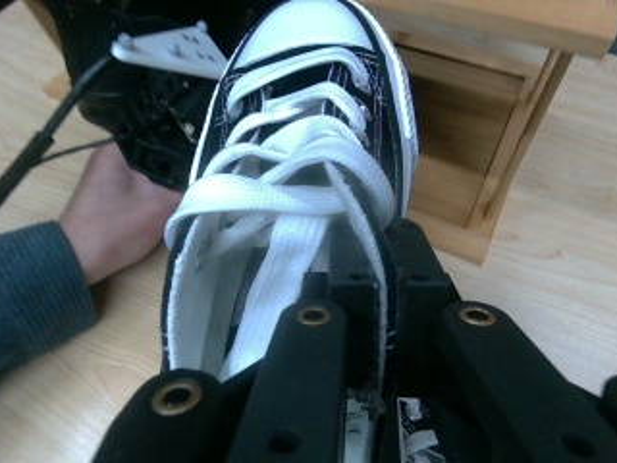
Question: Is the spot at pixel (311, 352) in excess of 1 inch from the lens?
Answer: yes

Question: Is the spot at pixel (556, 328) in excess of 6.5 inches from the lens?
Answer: yes

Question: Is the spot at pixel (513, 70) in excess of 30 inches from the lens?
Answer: no

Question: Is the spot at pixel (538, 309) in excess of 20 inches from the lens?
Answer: no

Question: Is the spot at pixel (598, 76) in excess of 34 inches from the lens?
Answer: no

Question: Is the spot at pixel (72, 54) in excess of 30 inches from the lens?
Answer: no

